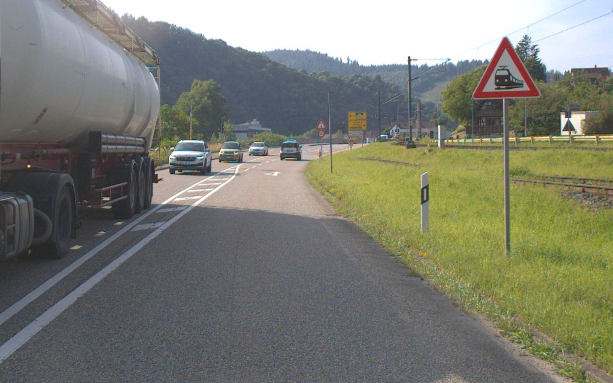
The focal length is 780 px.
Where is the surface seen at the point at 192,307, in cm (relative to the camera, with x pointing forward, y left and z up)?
(723, 106, -102)

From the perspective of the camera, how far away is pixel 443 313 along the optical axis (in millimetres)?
7390

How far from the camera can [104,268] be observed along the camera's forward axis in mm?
9350

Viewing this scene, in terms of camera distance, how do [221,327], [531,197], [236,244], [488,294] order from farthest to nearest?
[531,197] → [236,244] → [488,294] → [221,327]

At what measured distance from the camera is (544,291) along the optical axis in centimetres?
728

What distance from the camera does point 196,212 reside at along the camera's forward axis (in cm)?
1748

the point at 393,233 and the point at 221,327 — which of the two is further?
the point at 393,233

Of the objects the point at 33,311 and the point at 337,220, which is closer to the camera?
the point at 33,311

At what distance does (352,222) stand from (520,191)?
3.67 meters

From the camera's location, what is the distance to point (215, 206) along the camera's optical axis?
1884 centimetres

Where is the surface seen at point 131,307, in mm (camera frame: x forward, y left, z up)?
(7257, 1642, -1029)

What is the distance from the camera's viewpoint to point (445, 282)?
884cm

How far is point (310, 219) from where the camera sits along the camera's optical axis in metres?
16.2

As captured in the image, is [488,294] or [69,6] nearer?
[488,294]

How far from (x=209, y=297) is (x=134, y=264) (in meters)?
2.44

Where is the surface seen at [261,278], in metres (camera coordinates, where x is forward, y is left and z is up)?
(8.91, 0.51, -0.94)

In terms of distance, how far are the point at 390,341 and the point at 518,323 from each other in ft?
4.00

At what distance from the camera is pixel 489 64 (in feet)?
32.4

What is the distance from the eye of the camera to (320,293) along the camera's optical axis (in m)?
8.25

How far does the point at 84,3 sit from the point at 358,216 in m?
6.95

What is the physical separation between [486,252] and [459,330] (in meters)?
2.94

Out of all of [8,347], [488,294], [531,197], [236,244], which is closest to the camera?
[8,347]

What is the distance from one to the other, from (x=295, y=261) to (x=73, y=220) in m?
3.29
